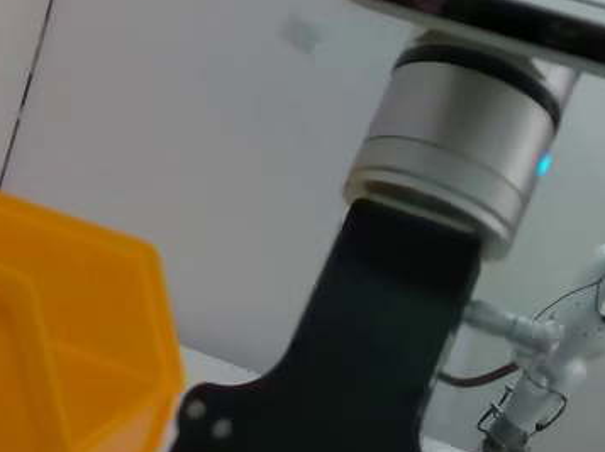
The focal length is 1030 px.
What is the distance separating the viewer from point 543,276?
227.3 centimetres

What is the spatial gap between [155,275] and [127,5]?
1.278 ft

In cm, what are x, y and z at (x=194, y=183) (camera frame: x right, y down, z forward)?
(-8.7, -3.4, 83.5)

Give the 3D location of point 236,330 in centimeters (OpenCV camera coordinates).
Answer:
(-5.3, 8.5, 83.6)

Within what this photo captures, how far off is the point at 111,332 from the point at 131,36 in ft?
1.281

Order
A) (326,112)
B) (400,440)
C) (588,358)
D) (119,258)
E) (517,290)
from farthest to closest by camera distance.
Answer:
(517,290) > (588,358) > (326,112) > (119,258) > (400,440)

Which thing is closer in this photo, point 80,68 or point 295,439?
point 295,439

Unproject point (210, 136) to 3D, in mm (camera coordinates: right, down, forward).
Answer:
(-73, -72, 829)

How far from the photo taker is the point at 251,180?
32.51 inches

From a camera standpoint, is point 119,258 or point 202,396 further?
point 119,258

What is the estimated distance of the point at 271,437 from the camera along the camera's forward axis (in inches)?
11.30

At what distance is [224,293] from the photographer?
2.742ft

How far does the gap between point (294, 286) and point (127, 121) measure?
0.625ft

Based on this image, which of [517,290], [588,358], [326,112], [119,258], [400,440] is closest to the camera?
[400,440]

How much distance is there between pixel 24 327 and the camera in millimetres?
373

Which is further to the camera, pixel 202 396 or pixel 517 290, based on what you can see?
pixel 517 290

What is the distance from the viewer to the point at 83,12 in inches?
33.10

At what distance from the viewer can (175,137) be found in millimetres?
835

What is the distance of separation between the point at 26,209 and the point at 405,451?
0.288m

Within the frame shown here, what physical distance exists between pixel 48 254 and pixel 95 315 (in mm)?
38

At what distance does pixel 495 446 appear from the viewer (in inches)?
79.22

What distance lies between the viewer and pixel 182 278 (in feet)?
2.762

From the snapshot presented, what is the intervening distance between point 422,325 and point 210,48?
0.569 m
